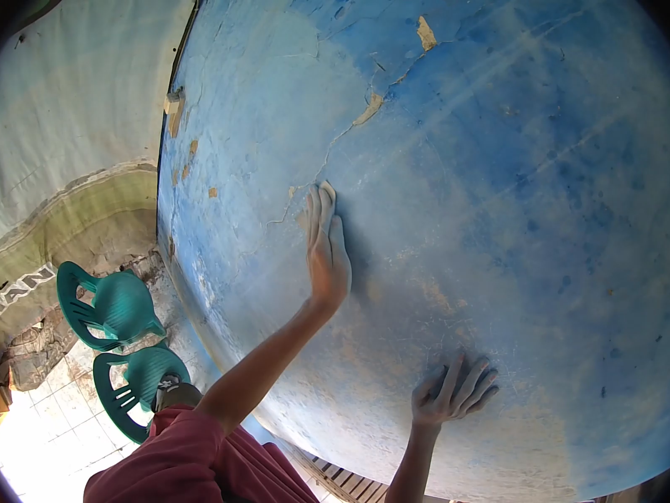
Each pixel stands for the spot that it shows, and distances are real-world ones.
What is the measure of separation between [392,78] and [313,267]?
276mm

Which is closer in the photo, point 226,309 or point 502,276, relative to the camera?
point 502,276

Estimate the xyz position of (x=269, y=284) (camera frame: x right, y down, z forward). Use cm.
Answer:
(-15.7, 7.9, 59.7)

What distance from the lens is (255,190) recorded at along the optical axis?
0.507 metres

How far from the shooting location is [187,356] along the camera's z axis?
1.631 meters

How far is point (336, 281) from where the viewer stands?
1.171ft

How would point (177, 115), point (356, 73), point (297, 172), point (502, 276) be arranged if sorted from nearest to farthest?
point (502, 276) → point (356, 73) → point (297, 172) → point (177, 115)

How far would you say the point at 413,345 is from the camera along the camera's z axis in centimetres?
36.8

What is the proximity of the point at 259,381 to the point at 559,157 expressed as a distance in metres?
0.458

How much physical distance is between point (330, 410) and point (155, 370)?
101.1 centimetres

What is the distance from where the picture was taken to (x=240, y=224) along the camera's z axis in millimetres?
598

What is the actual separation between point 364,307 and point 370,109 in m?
0.298

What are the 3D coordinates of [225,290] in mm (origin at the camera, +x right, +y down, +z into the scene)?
(-385, 136, 839)

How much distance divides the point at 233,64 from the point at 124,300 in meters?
1.261

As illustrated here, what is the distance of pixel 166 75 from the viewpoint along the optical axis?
59.6 cm

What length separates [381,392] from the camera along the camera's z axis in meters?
0.464

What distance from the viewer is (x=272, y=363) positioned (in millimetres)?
337

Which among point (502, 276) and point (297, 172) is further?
point (297, 172)

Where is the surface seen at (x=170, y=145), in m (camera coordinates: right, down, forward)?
(-0.669, -0.437, 0.829)

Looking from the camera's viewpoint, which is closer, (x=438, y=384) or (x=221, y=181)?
(x=438, y=384)

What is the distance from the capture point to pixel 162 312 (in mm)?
1676

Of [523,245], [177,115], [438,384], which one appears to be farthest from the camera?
[177,115]

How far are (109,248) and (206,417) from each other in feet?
6.369
